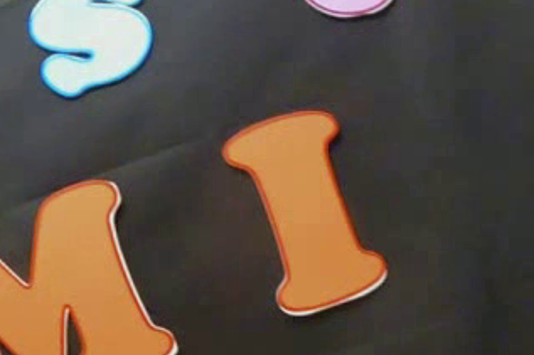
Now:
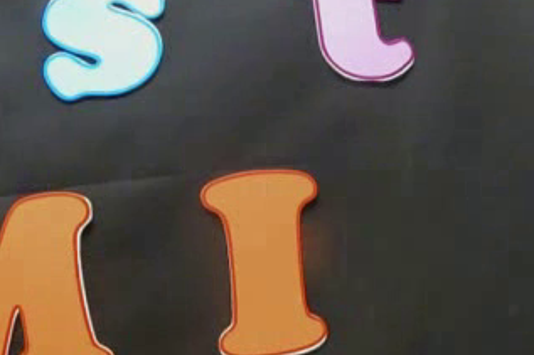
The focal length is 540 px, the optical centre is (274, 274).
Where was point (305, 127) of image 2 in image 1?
[309, 69]
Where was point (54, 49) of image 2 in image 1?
[47, 54]
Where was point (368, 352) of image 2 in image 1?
[433, 278]
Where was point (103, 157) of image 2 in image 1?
[118, 140]
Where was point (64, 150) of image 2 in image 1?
[79, 143]
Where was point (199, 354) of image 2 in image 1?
[260, 315]
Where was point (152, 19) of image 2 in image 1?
[134, 5]
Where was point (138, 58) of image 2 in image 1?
[130, 42]
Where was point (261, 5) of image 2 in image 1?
out of view
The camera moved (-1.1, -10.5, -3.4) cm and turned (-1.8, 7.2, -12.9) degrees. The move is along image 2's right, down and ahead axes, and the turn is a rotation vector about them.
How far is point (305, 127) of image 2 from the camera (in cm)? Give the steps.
Same point in image 1: (309, 69)
Lens distortion: too large to triangulate
Depth ≈ 76.4 cm
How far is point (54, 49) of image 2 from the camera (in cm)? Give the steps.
Same point in image 1: (47, 54)
Lens distortion: too large to triangulate
Depth ≈ 69.0 cm
